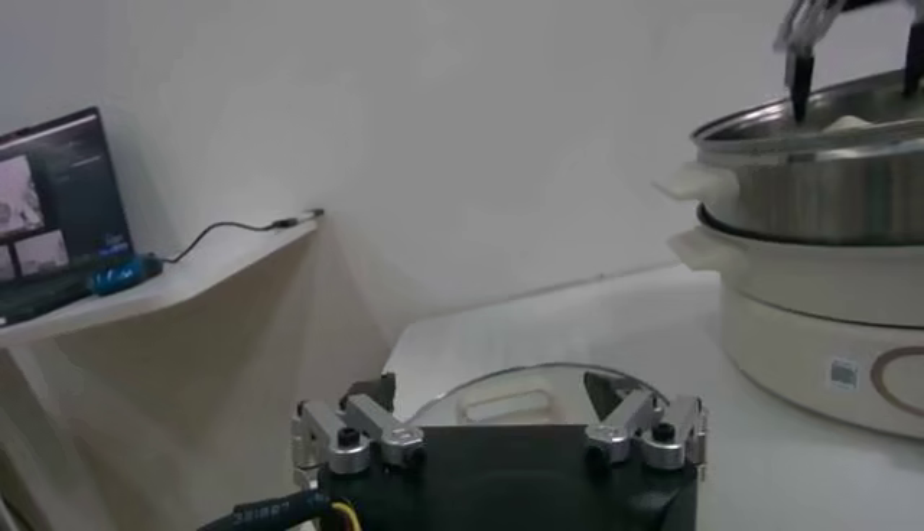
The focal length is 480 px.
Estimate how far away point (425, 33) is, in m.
0.679
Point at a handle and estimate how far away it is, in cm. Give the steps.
Position in the image: (703, 183)
Endpoints: (667, 177), (738, 191)
Size in pixels = sqrt((738 - 667)^2 + (191 - 177)^2) = 72 px
Physical size: about 5.9 cm
Distance = focal length * physical size / size in pixels = 480 * 5.9 / 72 = 39.3 cm
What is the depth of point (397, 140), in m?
0.731
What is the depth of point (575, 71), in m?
0.674
